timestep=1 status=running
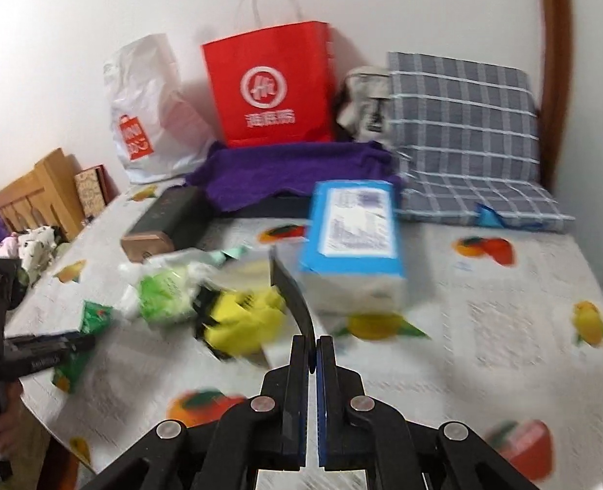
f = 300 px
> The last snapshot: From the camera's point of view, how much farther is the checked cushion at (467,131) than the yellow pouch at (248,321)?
19.2 cm
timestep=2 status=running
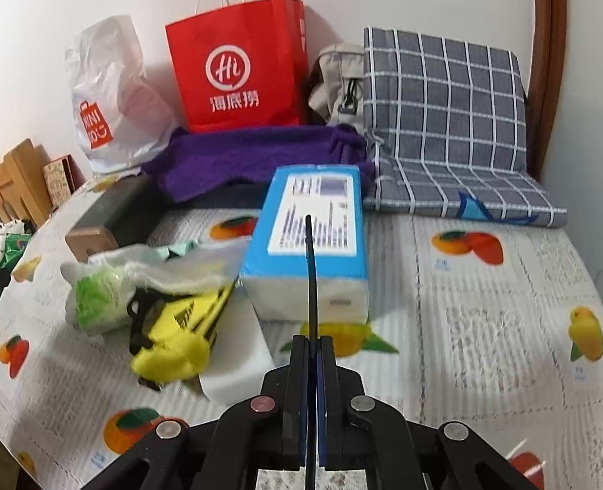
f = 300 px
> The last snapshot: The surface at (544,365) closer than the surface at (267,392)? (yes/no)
no
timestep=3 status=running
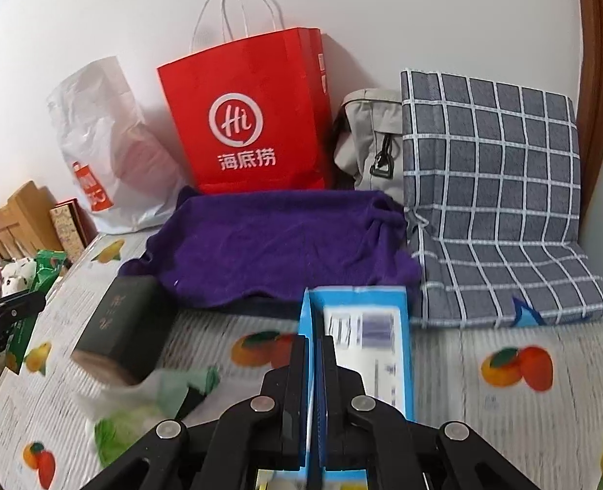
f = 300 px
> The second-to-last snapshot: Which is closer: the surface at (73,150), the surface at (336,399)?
the surface at (336,399)
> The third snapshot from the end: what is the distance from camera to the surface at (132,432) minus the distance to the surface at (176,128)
-34.1 cm
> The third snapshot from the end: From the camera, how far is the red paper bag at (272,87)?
50.7 cm
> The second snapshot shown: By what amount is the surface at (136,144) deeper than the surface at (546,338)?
31.7 cm
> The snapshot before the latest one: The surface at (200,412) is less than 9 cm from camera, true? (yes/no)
no
